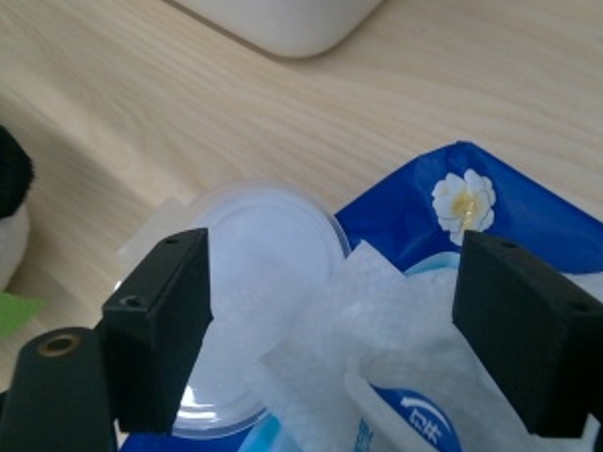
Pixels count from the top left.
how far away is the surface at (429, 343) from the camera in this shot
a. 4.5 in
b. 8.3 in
a
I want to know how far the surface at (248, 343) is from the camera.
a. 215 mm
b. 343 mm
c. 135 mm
c
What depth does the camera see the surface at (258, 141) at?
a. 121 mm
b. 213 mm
b
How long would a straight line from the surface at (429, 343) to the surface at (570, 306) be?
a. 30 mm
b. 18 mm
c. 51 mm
c
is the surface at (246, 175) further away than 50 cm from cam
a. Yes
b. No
b
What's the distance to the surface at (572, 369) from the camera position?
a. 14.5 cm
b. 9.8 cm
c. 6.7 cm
c
